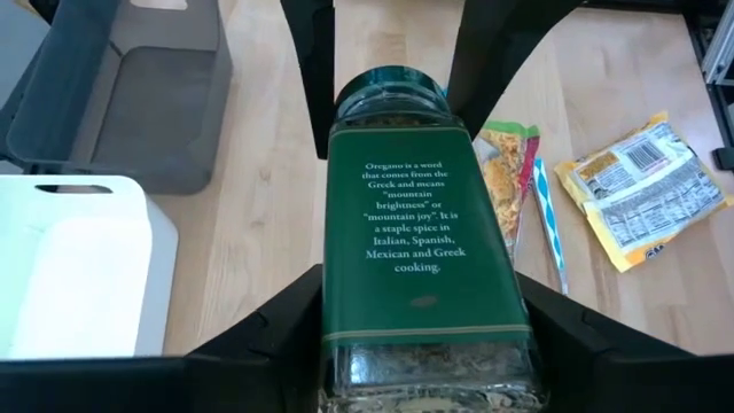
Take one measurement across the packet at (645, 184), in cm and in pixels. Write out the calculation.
Real size ≈ 12.3 cm
Edges: (588, 221), (694, 154)
Apparent size = √((694 − 588)² + (221 − 154)²) = 125 px
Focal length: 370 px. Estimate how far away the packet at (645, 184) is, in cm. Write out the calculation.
Distance from the camera = focal length × real size ÷ apparent size = 370 × 12.3 ÷ 125 = 36.4 cm
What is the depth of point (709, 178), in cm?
37.2
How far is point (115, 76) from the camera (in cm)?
39.9
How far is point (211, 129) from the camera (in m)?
0.358
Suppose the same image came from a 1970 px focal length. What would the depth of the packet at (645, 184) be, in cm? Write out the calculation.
Distance from the camera = focal length × real size ÷ apparent size = 1970 × 12.3 ÷ 125 = 193.8 cm
